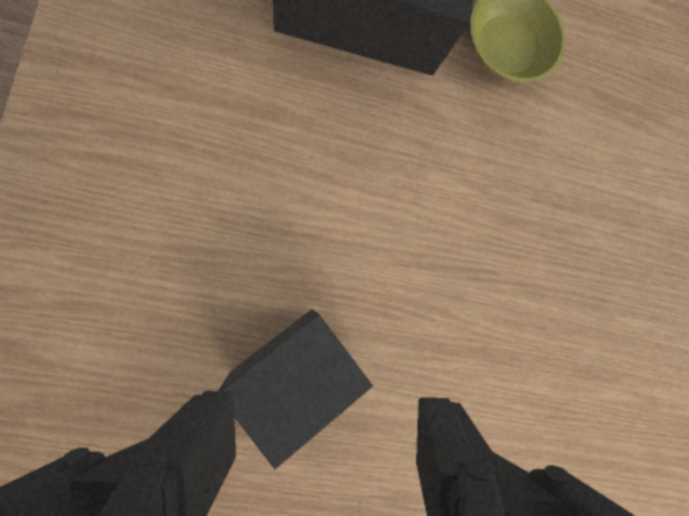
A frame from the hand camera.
Compute the up-down displacement of the bowl at <518, 38> from the gripper's pointing axis in the gripper frame.
0.188 meters up.

does the box at <294, 387> fall within 0.2 meters of gripper tips
Reply YES or NO.
YES.

how much further does the gripper need to advance to be level with pixel <271, 40>
~0.172 meters.

Is the arm lined up on pixel <385, 234>, give or take 0.029 meters? Reply YES or NO.
NO.

What do the fingertips have to move, sideways, up/down and forward/back, to reach pixel <650, 73>?
0.246 meters to the right, 0.169 meters up and 0.237 meters forward.

Based on the wrist camera, what up or down move of the end effector aligns it with pixel <271, 40>?
0.174 meters up.

What's the sideways correction so the jaws line up with the bowl at <518, 38>?
0.128 meters to the right.

how far left or right do the fingers have to go to be in line with pixel <271, 40>
0.053 meters to the left.

